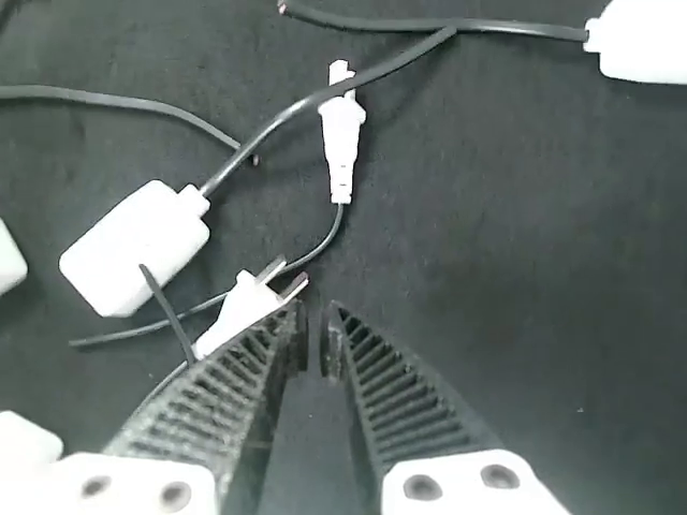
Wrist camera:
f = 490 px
Estimate the camera's range to the spot at (157, 329).
(A) 2.3 cm
(B) 19.5 cm
(C) 9.6 cm
(D) 4.7 cm
Answer: B
how far away is the spot at (394, 31) from the camera in this shot
(A) 20.4 cm
(B) 35.4 cm
Answer: A
Is the spot at (491, 370) more than 40 cm from where the picture was taken?
(A) No
(B) Yes
Answer: A
From this vantage point, how far off is the spot at (379, 113)?
(A) 100.3 cm
(B) 58.8 cm
(C) 20.2 cm
(D) 34.4 cm
Answer: C
Tell me how far into the scene the spot at (161, 41) sits, measured from the camera.
(A) 75.6 cm
(B) 142.6 cm
(C) 40.1 cm
(D) 21.3 cm
Answer: D
Let me know the depth of the spot at (364, 138).
(A) 9.3 cm
(B) 20.1 cm
Answer: B
If I'm looking through this camera, how far away is the spot at (523, 212)?
(A) 13.7 cm
(B) 19.2 cm
(C) 27.1 cm
Answer: B
